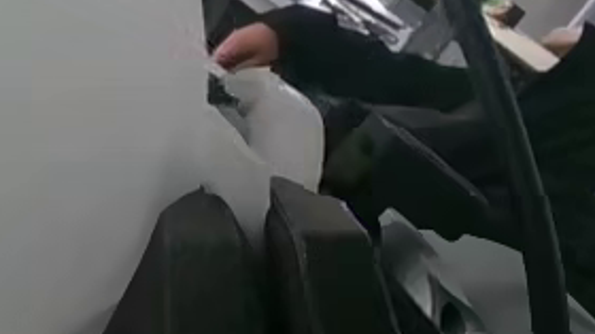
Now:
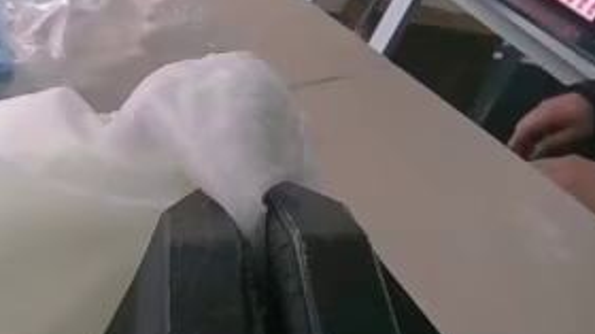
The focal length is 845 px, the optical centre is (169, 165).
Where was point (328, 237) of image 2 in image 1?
on the gripper
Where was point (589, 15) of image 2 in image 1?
out of view
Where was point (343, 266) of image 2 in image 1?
on the gripper
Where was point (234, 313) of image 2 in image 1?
on the gripper
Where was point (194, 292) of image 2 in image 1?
on the gripper
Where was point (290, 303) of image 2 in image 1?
on the gripper
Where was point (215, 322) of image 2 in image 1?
on the gripper
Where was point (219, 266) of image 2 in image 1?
on the gripper
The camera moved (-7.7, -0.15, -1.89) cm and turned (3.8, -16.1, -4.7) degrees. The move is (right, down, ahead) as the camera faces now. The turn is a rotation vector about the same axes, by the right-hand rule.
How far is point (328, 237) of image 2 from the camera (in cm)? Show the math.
In image 1: it moves with the camera, so can't triangulate
Depth ≈ 7.9 cm
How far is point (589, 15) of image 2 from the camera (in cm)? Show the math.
In image 1: out of view, so can't triangulate
Depth ≈ 146.5 cm
